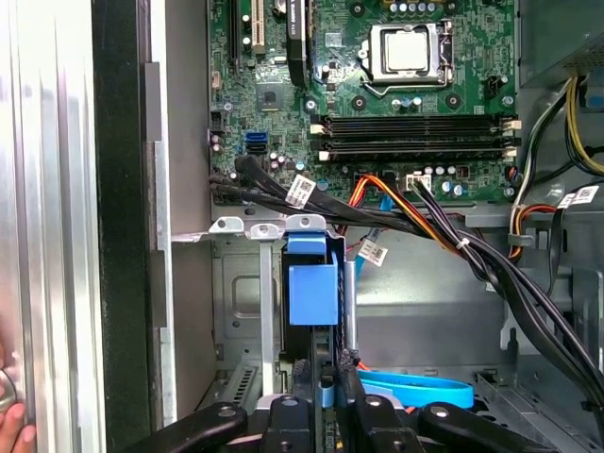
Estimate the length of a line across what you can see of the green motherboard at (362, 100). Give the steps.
Physical size ≈ 24.1 cm
Edges: (211, 100), (514, 100)
Size in the image = 514 - 211 = 303 px
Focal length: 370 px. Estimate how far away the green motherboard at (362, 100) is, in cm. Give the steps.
Distance from the camera = focal length · physical size / size in the image = 370 · 24.1 / 303 = 29.4 cm
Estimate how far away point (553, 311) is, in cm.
21.0
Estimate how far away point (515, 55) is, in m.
0.30
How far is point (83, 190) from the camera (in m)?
0.32
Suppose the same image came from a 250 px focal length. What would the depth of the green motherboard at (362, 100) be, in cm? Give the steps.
Distance from the camera = focal length · physical size / size in the image = 250 · 24.1 / 303 = 19.9 cm
